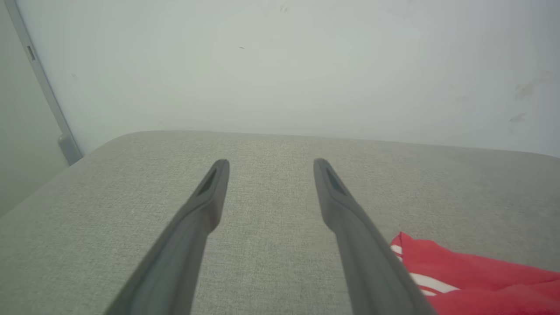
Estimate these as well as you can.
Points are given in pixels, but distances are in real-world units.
distance the spot at pixel (x=231, y=140) to the spot at pixel (x=479, y=161) - 501 mm
closer to viewer the garment at (x=481, y=279) vs the spot at pixel (x=231, y=140) - The garment at (x=481, y=279)
the spot at pixel (x=108, y=176) range from camera - 339 mm
the spot at pixel (x=479, y=161) camera depth - 406 mm
the spot at pixel (x=239, y=139) depth - 462 mm
